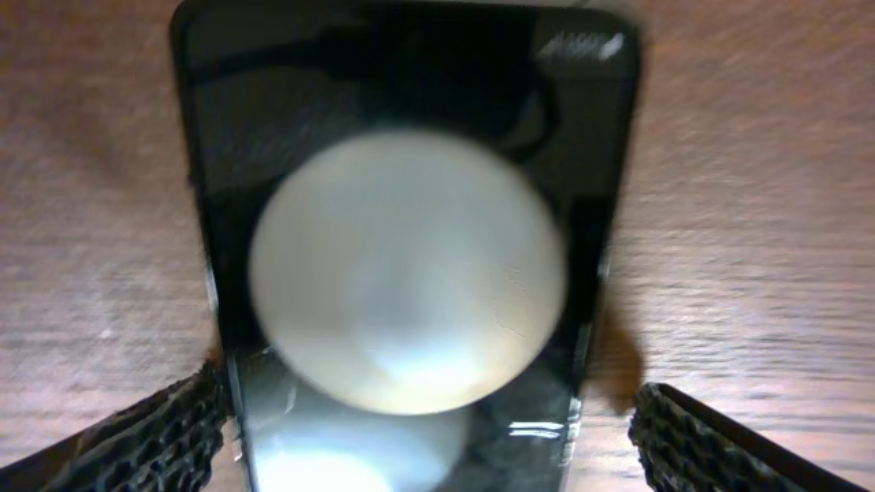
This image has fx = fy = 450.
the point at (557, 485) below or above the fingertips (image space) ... below
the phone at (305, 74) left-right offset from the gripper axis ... left by 2 centimetres
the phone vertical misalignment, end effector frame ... up by 7 centimetres
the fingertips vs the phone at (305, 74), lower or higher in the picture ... lower
